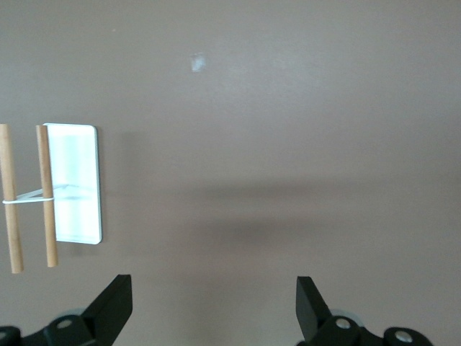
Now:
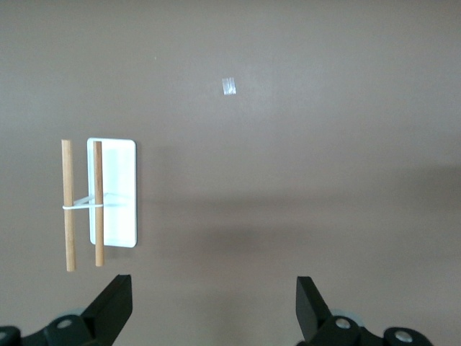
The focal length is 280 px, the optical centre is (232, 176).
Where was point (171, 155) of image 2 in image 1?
[135, 142]
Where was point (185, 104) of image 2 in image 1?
[149, 83]
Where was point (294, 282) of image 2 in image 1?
[275, 284]
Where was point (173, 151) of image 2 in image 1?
[137, 138]
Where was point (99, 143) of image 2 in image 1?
[45, 127]
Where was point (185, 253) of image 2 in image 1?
[154, 250]
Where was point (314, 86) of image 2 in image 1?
[296, 61]
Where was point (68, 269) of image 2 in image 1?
[14, 271]
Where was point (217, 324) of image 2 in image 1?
[191, 327]
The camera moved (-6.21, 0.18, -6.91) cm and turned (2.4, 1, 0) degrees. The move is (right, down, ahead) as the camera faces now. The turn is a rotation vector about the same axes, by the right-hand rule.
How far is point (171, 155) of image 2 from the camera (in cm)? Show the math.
In image 1: (135, 142)
Lens distortion: small
With the camera's turn undone = (135, 142) rotated by (-2.4, -1, 0) degrees = (130, 154)
Disparity in x = 130 - 171 = -41 px
Pixels from centre = 130 - 232 = -102 px
Depth = (focal length * move right - pixels from centre * move ahead) / disparity = (280 * (-6.21) - (-102) * (-6.91)) / (-41) = (-1738.8 - 704.82) / (-41) = -2443.62 / (-41) = 59.6 cm
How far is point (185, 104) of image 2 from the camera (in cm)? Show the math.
In image 1: (149, 83)
Lens distortion: small
With the camera's turn undone = (149, 83) rotated by (-2.4, -1, 0) degrees = (145, 95)
Disparity in x = 145 - 185 = -40 px
Pixels from centre = 145 - 232 = -87 px
Depth = (focal length * move right - pixels from centre * move ahead) / disparity = (280 * (-6.21) - (-87) * (-6.91)) / (-40) = (-1738.8 - 601.17) / (-40) = -2339.97 / (-40) = 58.5 cm
